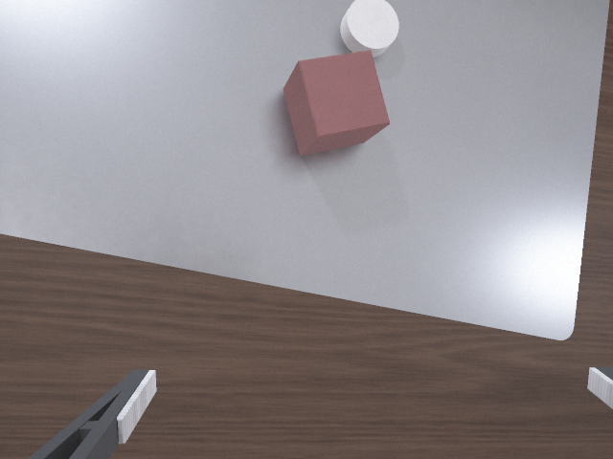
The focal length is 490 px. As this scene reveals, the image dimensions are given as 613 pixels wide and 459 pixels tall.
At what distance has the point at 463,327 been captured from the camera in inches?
15.42

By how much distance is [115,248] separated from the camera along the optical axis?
1.093ft

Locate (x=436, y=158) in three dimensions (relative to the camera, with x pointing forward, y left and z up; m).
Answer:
(0.399, -0.105, 0.058)

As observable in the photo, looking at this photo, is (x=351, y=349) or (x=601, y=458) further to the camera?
(x=601, y=458)

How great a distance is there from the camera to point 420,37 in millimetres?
405

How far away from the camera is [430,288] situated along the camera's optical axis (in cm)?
38.8

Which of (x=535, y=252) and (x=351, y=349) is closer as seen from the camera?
(x=351, y=349)

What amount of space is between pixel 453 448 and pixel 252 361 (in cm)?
17.3

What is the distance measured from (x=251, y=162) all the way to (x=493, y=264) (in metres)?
0.214

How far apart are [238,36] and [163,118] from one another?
3.35 inches

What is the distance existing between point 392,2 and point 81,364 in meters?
0.360

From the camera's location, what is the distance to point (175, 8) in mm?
358

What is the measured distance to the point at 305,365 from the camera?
0.358 meters

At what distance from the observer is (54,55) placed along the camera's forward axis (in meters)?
0.335

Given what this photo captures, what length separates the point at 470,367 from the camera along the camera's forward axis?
1.280 ft

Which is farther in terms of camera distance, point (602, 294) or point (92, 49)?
point (602, 294)

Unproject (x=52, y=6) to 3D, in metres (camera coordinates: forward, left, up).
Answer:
(0.337, 0.175, 0.154)

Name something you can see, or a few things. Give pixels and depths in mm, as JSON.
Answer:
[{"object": "cap", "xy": [370, 26], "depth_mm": 376}, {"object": "cube", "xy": [335, 101], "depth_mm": 325}]
